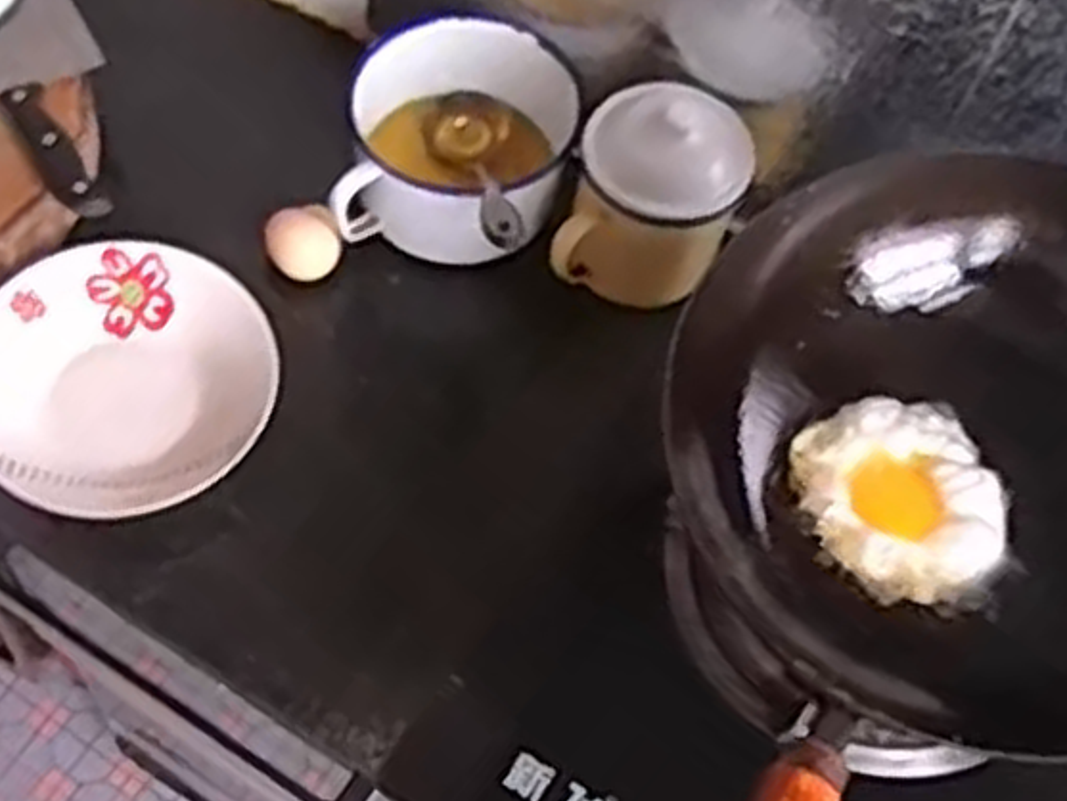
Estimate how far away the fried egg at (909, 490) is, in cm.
66.5
